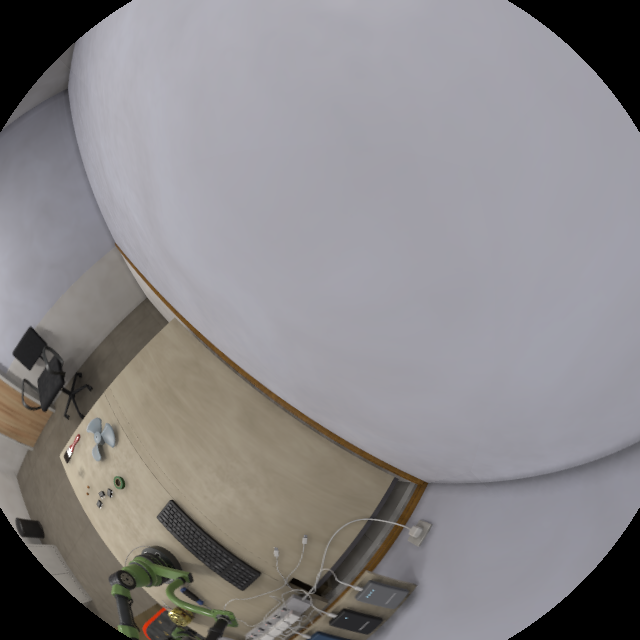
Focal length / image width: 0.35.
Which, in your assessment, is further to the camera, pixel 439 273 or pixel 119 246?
pixel 119 246

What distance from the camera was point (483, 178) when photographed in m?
0.085

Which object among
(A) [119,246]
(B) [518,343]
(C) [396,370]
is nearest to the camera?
(B) [518,343]

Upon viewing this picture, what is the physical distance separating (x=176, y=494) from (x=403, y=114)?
1.101 metres

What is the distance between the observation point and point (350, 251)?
18.4cm

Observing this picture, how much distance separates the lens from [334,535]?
522mm

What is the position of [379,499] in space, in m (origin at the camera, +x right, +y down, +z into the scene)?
(0.218, 0.658, 0.613)

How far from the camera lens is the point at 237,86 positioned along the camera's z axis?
107mm

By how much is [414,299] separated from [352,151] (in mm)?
126

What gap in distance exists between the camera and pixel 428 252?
14.2cm

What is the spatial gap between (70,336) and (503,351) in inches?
121.84

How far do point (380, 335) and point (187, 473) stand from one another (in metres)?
0.899

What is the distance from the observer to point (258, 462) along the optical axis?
2.244 ft

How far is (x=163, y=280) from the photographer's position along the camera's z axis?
30.52 inches

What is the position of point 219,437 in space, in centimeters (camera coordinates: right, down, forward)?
(-39.0, 45.6, 72.4)

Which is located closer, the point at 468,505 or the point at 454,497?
the point at 468,505

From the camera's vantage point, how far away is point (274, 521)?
549 mm

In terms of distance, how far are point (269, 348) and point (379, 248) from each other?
1.214 feet

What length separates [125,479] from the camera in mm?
519

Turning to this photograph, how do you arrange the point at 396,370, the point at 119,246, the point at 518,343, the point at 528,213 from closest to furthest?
the point at 528,213, the point at 518,343, the point at 396,370, the point at 119,246

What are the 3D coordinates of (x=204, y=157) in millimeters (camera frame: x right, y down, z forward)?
(-136, -191, 189)

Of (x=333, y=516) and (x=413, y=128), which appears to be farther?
(x=333, y=516)

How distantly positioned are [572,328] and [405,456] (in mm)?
553
